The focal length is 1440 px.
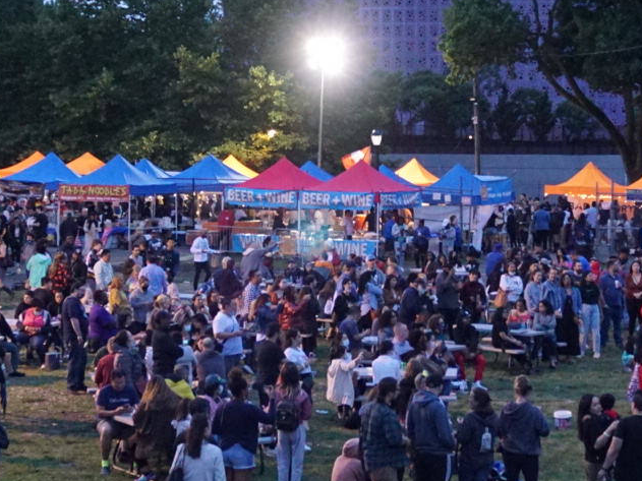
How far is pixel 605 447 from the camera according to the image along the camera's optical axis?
11.5m

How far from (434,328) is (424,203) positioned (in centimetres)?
1511

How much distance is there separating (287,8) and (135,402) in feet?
150

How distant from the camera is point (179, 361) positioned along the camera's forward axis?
15.0m

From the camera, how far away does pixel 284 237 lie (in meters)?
33.1

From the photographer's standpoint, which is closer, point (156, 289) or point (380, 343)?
point (380, 343)

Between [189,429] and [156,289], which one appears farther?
[156,289]

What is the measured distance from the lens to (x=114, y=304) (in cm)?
2043

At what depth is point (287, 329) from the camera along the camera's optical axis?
1899 cm

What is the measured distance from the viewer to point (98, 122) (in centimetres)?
5222

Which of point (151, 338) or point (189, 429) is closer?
point (189, 429)

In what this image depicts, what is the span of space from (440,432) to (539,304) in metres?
10.0

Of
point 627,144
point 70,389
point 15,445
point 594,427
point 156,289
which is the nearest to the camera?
point 594,427

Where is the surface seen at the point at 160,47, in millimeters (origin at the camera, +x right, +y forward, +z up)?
(-6002, 53377, 7217)

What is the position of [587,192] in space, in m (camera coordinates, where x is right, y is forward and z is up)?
(8.03, 43.45, 1.45)

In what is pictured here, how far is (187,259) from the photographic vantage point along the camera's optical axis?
3560 cm

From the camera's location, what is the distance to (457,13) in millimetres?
49499

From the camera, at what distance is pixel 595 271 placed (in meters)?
23.9

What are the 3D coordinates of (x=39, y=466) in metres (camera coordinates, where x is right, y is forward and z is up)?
(-2.72, 14.03, -2.17)

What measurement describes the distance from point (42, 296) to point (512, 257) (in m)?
10.2

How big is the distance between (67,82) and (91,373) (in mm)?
35431

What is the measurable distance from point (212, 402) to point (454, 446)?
244 cm

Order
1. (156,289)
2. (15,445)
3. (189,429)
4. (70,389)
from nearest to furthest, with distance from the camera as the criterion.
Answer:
(189,429)
(15,445)
(70,389)
(156,289)
